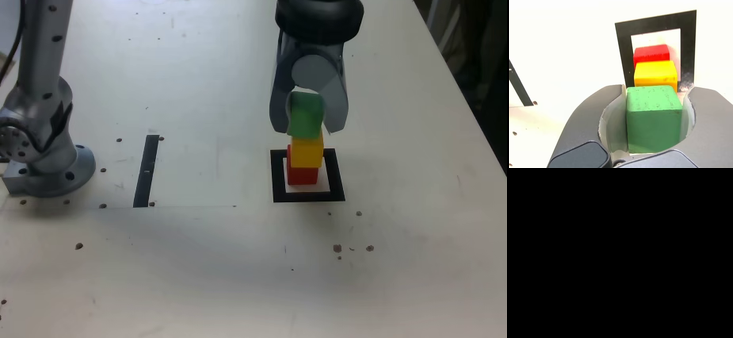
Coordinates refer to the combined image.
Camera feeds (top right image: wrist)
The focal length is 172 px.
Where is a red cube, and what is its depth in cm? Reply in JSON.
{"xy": [651, 54], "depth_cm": 19.5}
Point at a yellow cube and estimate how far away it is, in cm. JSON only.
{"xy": [656, 74], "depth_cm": 16.8}
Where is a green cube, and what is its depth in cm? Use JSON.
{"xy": [653, 117], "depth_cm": 11.2}
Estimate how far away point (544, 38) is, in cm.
23.7
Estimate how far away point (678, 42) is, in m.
0.218
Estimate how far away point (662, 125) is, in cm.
11.3
